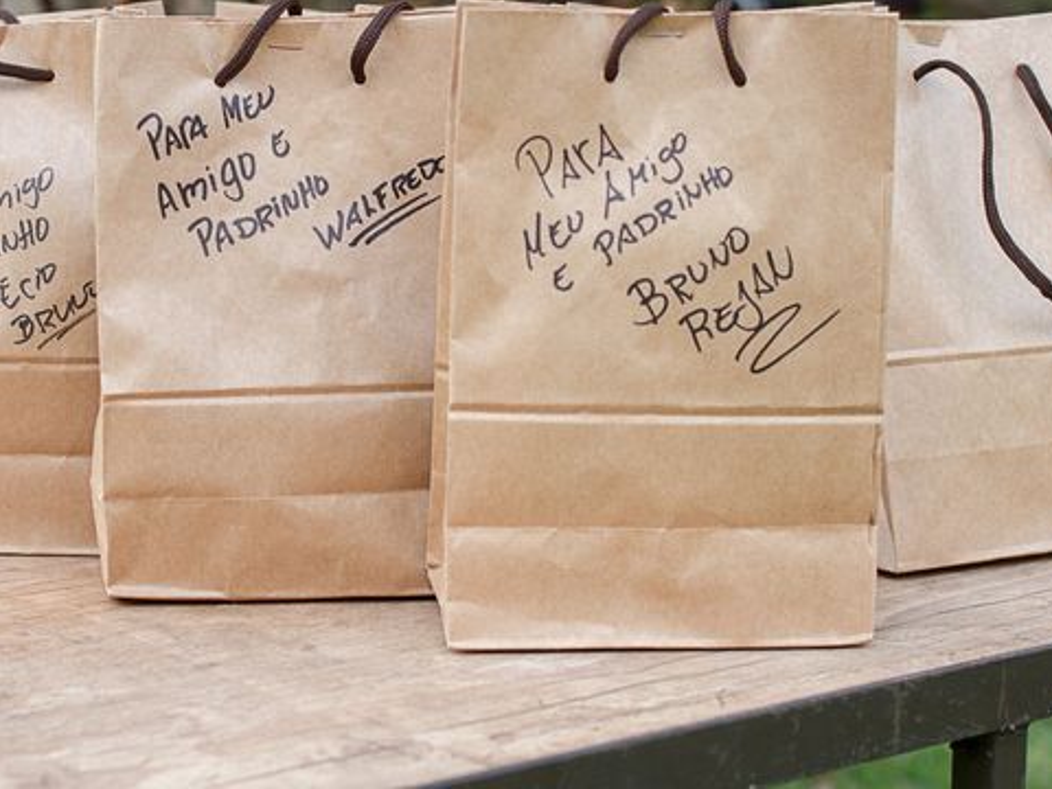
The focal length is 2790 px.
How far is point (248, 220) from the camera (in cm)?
129.7
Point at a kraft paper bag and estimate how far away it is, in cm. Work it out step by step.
Pixel: (665, 329)
Opposite edges: (643, 645), (687, 18)
Span in the image = √((687 - 643)² + (645 - 18)²) = 629 px
Physical span ≈ 27.9 cm
Depth = focal length · physical span / span in the image = 2790 · 27.9 / 629 = 123.8 cm
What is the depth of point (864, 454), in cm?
124.5
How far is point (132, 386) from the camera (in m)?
1.29
